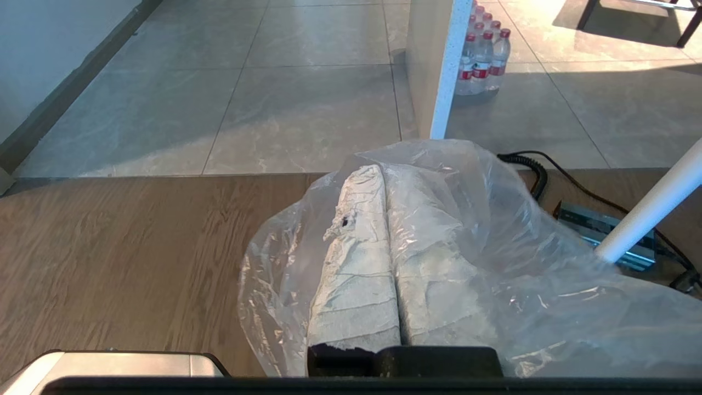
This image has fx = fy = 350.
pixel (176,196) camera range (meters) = 0.99
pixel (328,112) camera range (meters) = 1.23
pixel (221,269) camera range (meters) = 0.84
